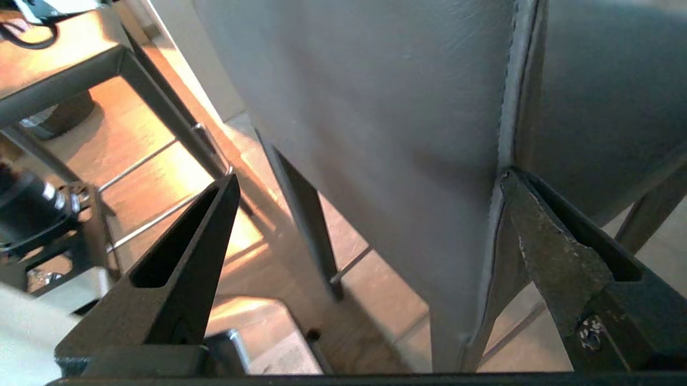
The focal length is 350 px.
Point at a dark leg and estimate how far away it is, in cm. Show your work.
Pixel: (299, 192)
Endpoints: (294, 218), (321, 206)
Size in pixels = √((321 - 294)² + (218 - 206)²) = 30 px
Actual size ≈ 5.4 cm
Distance from the camera = focal length · actual size / size in pixels = 350 · 5.4 / 30 = 63.0 cm
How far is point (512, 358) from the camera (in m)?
0.695
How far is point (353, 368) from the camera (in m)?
0.746
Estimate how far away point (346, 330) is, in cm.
80.0
